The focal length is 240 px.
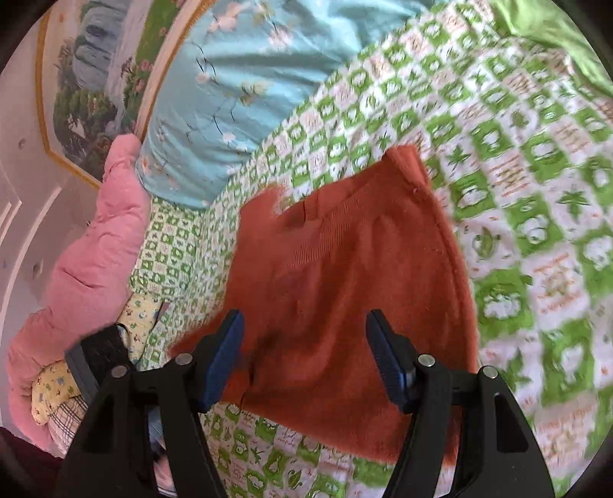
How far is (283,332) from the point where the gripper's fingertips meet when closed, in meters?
0.129

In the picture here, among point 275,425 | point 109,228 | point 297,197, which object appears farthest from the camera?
point 109,228

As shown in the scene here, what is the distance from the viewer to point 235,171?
1.944ft

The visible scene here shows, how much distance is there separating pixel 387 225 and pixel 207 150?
51.0 cm

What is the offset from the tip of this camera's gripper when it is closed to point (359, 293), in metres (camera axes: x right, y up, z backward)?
(0.045, 0.003, -0.058)

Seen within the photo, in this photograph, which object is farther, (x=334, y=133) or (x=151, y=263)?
(x=151, y=263)

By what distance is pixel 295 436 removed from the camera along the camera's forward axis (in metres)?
0.181

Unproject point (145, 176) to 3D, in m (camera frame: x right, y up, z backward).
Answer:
(-0.549, 0.264, -0.651)

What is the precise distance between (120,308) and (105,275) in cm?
12.9

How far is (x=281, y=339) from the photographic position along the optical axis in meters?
0.241

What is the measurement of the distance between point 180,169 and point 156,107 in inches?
8.20

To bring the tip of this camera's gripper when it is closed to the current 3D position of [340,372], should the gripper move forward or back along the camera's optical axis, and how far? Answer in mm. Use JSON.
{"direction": "forward", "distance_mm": 40}

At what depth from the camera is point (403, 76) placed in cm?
25.6

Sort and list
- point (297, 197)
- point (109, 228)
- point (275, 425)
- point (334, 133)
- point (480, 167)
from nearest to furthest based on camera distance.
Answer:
1. point (480, 167)
2. point (275, 425)
3. point (334, 133)
4. point (297, 197)
5. point (109, 228)

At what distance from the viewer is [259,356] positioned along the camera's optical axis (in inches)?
9.77

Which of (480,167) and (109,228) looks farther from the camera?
(109,228)

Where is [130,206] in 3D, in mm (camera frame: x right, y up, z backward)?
(-612, 160, -654)

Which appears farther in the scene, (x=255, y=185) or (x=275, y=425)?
(x=255, y=185)

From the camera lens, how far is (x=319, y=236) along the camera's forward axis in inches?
11.13

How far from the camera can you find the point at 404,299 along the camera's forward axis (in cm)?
14.7

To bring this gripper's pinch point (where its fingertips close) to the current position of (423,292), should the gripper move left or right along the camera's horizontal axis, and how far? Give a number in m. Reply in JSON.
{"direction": "right", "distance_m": 0.075}

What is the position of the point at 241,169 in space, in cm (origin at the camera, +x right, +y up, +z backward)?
(-15.7, 20.8, -55.4)

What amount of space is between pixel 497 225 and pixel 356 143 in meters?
0.235

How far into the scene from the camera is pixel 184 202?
72.7cm

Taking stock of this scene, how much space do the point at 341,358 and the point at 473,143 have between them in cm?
22.4

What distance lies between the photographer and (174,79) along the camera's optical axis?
0.365 meters

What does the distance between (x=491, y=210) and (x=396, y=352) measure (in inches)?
5.20
